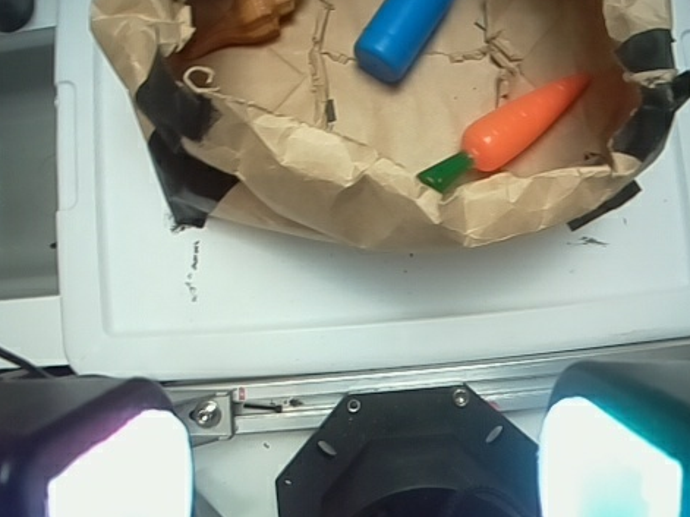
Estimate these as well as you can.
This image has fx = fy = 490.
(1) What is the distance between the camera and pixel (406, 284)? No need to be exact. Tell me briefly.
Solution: Approximately 29 centimetres.
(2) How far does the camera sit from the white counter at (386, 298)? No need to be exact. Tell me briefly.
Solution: Its depth is about 29 centimetres.
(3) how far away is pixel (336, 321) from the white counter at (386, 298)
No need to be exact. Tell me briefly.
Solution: ~3 centimetres
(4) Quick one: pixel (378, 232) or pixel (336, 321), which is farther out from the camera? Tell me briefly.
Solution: Pixel (336, 321) is more distant.
